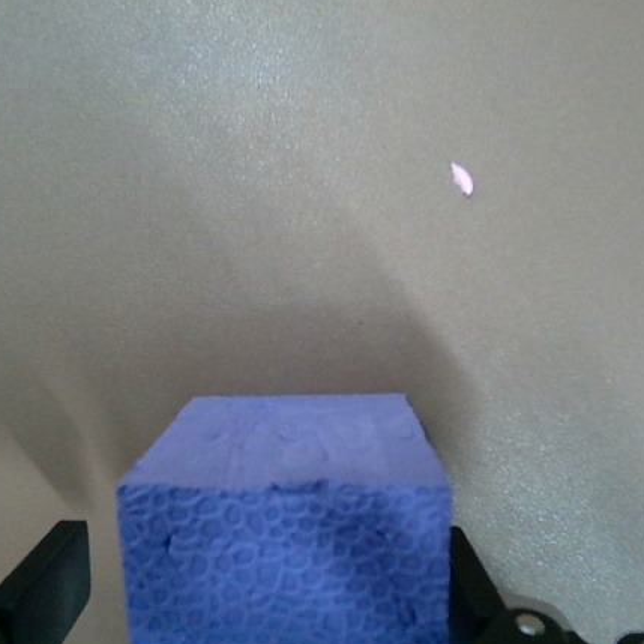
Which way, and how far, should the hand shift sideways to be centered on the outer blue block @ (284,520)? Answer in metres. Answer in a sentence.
It's 0.008 m right.
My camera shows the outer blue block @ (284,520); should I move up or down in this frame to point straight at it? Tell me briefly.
Direction: up.
